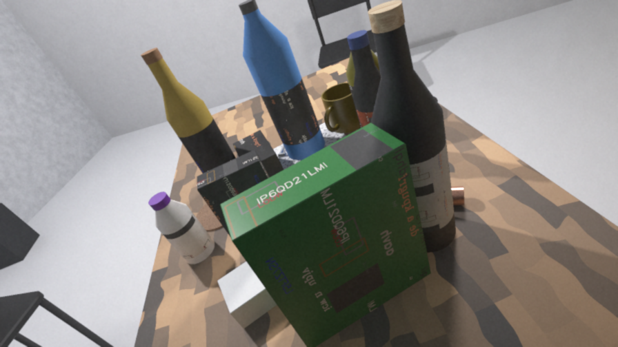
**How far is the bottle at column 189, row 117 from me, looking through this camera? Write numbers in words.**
Sixty centimetres.

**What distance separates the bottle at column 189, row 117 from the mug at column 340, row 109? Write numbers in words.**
Thirty centimetres.

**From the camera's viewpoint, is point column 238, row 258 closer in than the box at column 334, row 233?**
No.

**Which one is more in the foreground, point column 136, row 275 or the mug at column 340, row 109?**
The mug at column 340, row 109.

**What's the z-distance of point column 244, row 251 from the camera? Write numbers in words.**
Twenty-nine centimetres.

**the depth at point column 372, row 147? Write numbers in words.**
Thirty-one centimetres.

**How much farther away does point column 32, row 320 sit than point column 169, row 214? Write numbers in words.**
One hundred thirty-eight centimetres.

